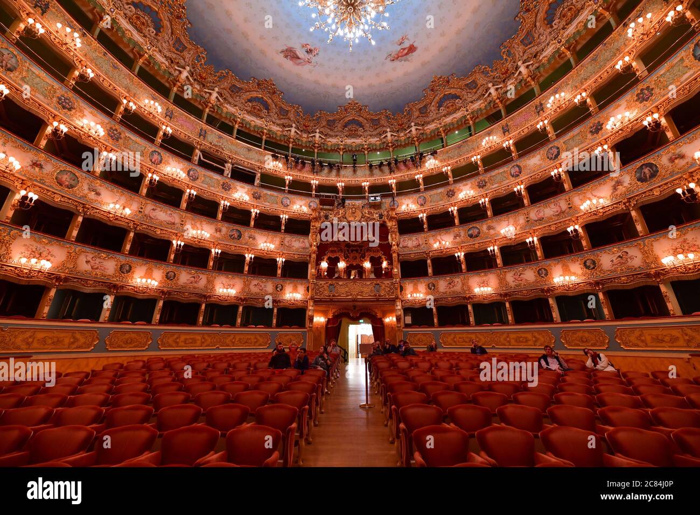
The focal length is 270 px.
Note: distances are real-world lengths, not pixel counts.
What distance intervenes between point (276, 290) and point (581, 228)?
16937 mm

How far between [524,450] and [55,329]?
1413cm

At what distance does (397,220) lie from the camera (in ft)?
67.8

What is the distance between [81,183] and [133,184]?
14.8 feet

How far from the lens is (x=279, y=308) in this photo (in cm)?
1953

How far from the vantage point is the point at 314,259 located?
1891 centimetres

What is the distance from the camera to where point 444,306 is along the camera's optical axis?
18859mm

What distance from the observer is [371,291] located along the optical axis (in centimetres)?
1778

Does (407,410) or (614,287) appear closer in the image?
(407,410)

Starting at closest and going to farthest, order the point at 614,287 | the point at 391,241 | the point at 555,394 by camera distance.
the point at 555,394, the point at 614,287, the point at 391,241

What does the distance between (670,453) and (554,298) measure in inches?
524

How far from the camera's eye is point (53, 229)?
12961 mm

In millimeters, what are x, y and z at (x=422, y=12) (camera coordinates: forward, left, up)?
(18266, -4854, 16402)

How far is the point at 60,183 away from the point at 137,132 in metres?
5.59

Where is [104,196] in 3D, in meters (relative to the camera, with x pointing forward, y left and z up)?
(12.62, 11.36, 2.81)

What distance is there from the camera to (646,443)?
2.77m

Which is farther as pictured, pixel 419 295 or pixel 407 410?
pixel 419 295

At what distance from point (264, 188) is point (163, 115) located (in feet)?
23.2

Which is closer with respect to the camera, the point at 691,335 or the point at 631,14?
the point at 691,335

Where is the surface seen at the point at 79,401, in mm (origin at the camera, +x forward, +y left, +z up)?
(4367, 4327, -2299)

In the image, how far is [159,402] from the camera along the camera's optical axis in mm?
4449

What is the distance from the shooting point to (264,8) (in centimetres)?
1777

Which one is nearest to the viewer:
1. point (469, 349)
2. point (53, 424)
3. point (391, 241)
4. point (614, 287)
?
point (53, 424)
